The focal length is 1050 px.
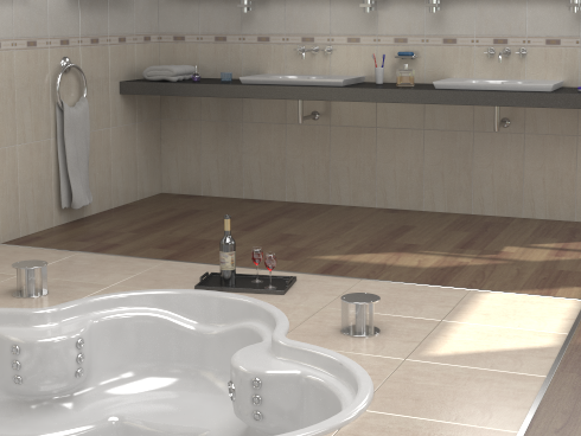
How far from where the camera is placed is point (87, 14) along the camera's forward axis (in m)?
6.12

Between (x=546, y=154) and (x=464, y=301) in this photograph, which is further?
(x=546, y=154)

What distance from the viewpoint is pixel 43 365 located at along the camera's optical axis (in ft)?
13.6

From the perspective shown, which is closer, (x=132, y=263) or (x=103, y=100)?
(x=132, y=263)

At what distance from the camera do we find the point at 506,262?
16.7 ft

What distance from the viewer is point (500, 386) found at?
3432 mm

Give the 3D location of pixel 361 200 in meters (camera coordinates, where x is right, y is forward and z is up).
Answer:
(0.44, 6.55, 0.11)

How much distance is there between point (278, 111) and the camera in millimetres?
6664

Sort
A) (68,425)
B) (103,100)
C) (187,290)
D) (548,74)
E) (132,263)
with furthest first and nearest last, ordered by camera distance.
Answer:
(103,100) > (548,74) > (132,263) > (187,290) > (68,425)

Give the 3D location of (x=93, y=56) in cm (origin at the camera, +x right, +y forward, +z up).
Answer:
(-117, 622, 96)

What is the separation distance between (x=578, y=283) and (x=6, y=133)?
2.99m

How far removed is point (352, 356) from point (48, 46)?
296cm

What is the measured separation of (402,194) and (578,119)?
116 cm

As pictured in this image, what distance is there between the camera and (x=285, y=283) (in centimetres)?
469

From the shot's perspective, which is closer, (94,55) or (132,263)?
(132,263)

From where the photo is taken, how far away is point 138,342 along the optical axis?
4.51m

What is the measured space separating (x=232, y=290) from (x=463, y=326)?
105cm

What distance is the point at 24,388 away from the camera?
4.19 meters

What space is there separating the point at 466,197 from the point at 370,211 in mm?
587

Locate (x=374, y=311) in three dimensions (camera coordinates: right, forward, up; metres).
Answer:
(0.34, 4.30, -0.38)

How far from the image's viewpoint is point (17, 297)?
4538 millimetres

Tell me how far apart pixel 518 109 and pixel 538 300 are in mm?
1925

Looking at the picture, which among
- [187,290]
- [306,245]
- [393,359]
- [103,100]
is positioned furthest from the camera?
[103,100]
